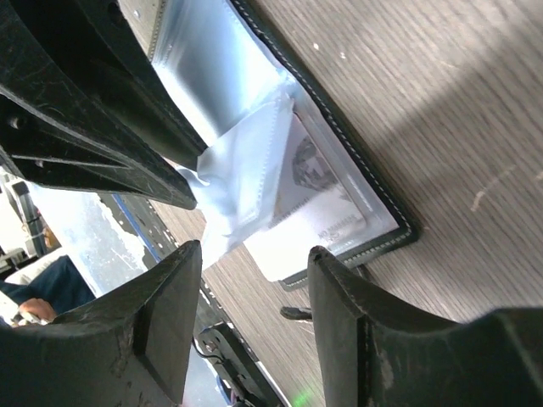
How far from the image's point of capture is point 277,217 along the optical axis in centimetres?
19.0

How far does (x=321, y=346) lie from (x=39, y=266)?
125.9 cm

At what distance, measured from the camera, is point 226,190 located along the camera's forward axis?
0.531 feet

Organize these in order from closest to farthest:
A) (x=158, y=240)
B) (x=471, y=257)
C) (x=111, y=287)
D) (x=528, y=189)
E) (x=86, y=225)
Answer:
(x=528, y=189) → (x=471, y=257) → (x=158, y=240) → (x=86, y=225) → (x=111, y=287)

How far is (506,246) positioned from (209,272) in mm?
222

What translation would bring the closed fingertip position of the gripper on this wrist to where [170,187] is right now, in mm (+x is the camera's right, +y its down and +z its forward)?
(-38, -27, 14)

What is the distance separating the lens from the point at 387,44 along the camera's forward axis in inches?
4.62

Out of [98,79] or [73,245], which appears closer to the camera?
[98,79]

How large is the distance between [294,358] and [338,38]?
21.4 cm

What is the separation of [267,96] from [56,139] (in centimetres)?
9.0

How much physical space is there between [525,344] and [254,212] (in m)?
0.13

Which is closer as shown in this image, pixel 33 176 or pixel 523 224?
pixel 523 224

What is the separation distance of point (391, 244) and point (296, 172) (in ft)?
0.17

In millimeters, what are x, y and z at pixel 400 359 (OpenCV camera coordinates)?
(19, 23, 53)

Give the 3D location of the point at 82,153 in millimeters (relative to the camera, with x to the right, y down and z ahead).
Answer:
(-80, -21, 152)

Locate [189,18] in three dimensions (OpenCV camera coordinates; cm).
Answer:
(-3.8, -8.5, 16.8)

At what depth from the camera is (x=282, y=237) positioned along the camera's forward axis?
197mm

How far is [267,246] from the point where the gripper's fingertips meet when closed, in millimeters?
63

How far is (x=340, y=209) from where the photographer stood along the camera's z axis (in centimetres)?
15.9

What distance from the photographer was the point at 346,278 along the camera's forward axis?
0.10 meters

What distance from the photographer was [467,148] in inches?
4.53

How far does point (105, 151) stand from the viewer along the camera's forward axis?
146 millimetres

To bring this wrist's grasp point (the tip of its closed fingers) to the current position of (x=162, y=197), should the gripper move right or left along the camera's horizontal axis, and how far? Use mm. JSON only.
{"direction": "left", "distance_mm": 44}

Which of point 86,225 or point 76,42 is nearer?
point 76,42

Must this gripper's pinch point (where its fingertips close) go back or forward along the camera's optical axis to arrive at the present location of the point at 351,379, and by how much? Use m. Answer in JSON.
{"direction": "back", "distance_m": 0.069}

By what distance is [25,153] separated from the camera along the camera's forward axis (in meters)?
0.14

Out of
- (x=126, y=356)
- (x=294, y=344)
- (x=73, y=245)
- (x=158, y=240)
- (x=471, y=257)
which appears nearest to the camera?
(x=126, y=356)
